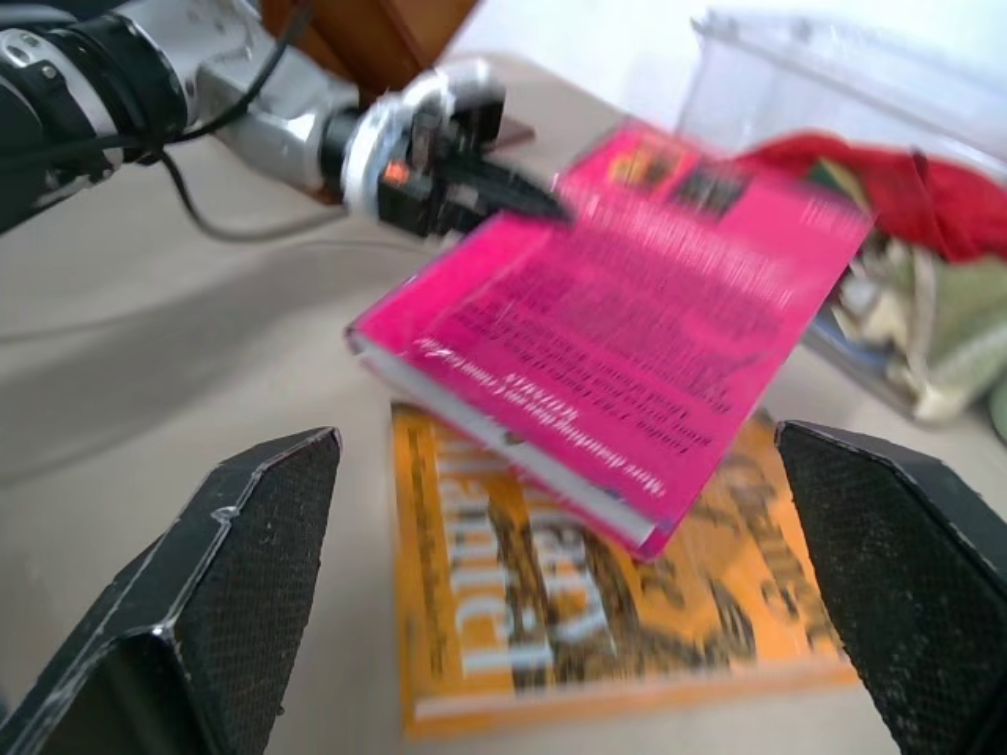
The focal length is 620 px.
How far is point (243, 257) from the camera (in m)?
0.425
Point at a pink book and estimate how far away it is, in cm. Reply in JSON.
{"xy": [606, 346], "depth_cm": 27.4}
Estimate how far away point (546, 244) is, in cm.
31.3
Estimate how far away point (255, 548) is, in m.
0.071
